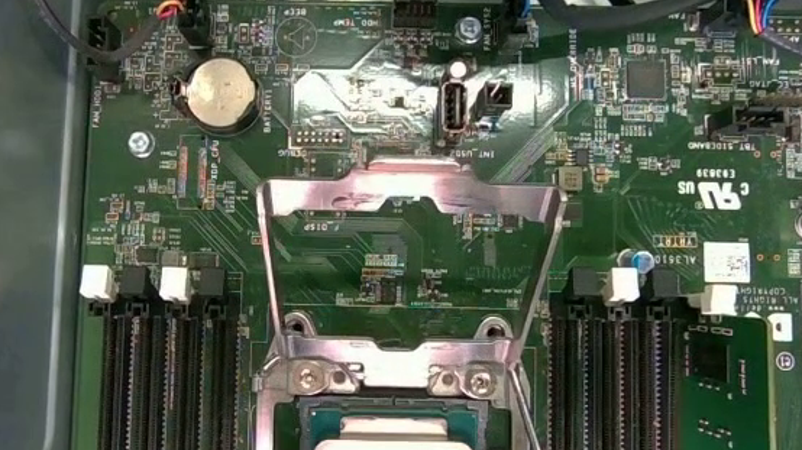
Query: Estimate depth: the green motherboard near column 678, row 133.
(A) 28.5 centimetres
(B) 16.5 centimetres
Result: B
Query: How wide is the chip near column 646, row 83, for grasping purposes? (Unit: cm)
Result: 1.1 centimetres
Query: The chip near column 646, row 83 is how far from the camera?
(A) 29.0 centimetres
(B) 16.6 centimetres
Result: B
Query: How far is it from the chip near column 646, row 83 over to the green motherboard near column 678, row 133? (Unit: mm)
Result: 17 millimetres
